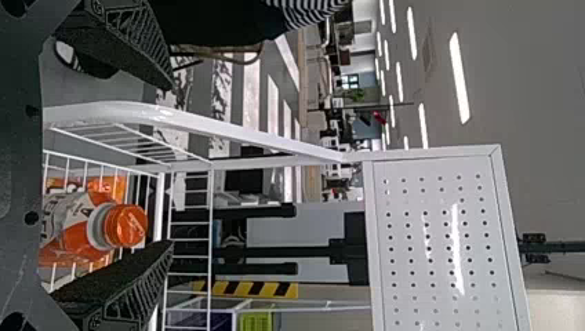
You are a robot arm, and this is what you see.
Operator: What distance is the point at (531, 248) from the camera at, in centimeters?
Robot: 114.6 cm.
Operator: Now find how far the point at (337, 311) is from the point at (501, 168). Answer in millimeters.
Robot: 1762 mm.
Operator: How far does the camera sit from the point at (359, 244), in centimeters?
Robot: 131.1 cm.
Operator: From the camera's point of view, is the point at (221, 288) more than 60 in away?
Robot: Yep.
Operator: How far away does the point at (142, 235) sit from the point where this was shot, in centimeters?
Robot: 27.9 cm.
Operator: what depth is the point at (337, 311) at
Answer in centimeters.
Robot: 190.4 cm.
